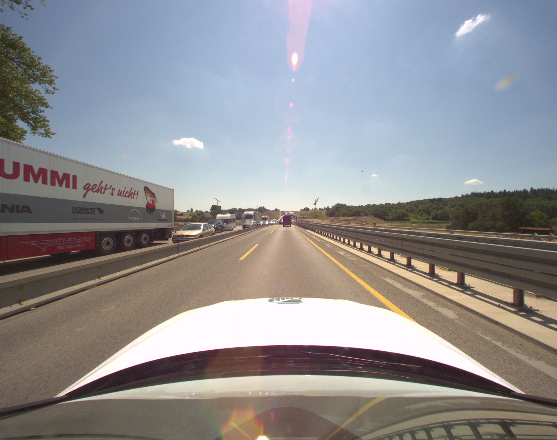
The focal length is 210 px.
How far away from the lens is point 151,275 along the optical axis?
5.91 metres

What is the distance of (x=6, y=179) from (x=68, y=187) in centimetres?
190

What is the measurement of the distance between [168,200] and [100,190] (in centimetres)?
550

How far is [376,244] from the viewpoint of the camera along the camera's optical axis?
8.16 meters

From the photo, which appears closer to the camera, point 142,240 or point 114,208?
point 114,208

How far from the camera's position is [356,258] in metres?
8.32

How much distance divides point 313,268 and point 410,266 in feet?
9.65

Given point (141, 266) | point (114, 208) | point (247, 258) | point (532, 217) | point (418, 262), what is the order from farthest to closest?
point (532, 217)
point (114, 208)
point (247, 258)
point (418, 262)
point (141, 266)

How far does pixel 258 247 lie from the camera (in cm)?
1207

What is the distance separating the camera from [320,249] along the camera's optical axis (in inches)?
417

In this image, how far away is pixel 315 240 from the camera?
15362 mm

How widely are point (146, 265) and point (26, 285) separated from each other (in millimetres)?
3164

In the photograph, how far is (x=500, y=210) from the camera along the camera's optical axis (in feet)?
247

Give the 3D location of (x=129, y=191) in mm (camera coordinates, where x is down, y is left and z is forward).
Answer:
(-1407, 8033, 10971)

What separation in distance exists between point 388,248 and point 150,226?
42.7ft

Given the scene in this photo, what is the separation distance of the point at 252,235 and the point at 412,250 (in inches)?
684

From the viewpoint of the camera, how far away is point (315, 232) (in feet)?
81.9

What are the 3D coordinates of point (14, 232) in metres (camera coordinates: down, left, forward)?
(0.40, 8.13, 6.33)

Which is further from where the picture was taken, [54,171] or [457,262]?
[54,171]

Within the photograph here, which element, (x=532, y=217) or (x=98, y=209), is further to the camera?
(x=532, y=217)

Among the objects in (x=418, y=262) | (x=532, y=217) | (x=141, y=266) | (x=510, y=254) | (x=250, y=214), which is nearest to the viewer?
(x=510, y=254)

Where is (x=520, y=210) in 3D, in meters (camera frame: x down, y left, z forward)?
(-2.82, -83.46, 73.09)

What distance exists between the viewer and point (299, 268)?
257 inches
